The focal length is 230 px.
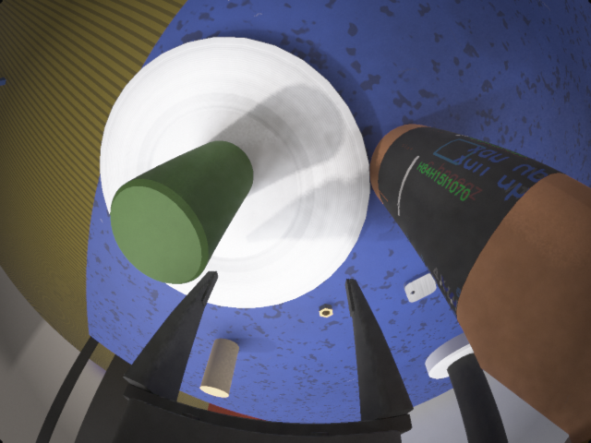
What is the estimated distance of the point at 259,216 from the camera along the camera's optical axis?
0.125 metres

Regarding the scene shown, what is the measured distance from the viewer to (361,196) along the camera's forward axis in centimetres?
10.5

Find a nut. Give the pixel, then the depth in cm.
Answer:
[325, 312], 16.3 cm

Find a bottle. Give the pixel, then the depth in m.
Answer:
(501, 259), 0.029 m

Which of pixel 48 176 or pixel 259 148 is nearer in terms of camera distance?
pixel 259 148

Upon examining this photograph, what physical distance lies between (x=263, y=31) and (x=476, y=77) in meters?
0.119

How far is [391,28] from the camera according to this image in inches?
3.05

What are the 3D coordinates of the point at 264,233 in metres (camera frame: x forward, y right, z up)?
(0.129, -0.018, -0.007)

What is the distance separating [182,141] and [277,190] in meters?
0.058

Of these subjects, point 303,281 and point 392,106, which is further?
point 303,281

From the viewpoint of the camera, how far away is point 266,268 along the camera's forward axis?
135 millimetres

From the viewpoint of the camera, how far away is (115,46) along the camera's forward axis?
0.492 meters

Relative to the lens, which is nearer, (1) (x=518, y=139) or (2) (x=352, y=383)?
(1) (x=518, y=139)

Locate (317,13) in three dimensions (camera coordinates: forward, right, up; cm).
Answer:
(7.7, 1.0, 10.0)

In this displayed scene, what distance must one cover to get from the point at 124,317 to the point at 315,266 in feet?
0.776

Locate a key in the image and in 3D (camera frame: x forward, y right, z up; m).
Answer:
(419, 286), at (0.148, 0.092, -0.048)

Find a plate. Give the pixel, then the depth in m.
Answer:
(282, 149), 0.107 m

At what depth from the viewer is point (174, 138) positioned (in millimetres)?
105

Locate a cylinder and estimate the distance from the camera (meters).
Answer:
(181,210), 0.051 meters

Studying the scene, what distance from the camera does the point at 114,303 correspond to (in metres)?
0.186

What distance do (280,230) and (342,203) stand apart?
0.128ft

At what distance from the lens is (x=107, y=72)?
54.0 cm
